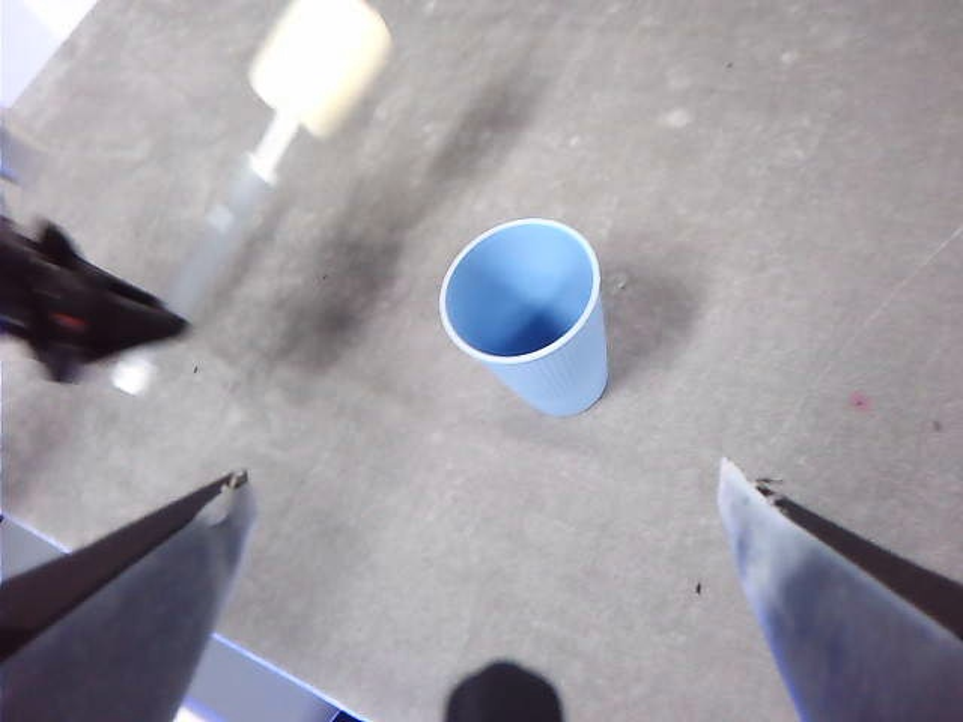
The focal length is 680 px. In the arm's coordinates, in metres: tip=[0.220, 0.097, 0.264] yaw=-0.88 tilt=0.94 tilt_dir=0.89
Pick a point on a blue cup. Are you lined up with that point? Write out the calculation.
Blue cup: pixel (522, 286)
Spot straight below the gripper: (621, 662)
Error right in the picture ~ -0.032 m
Error up in the picture ~ 0.192 m
Picture right, in the arm's axes = (cos(yaw), sin(yaw)) = (cos(-0.88), sin(-0.88)) = (0.637, -0.771)
Picture up, in the arm's axes = (-sin(yaw), cos(yaw)) = (0.771, 0.637)
Move = error right * picture right + error up * picture up = -0.032 * (0.637, -0.771) + 0.192 * (0.771, 0.637) = (0.128, 0.147) m
Goal = tip + move = (0.220, 0.097) + (0.128, 0.147) = (0.348, 0.244) m
Distance to move = sqrt(0.128**2 + 0.147**2) = 0.195 m
Lined up (within 0.02 m)? 0.195 >= 0.02, so no
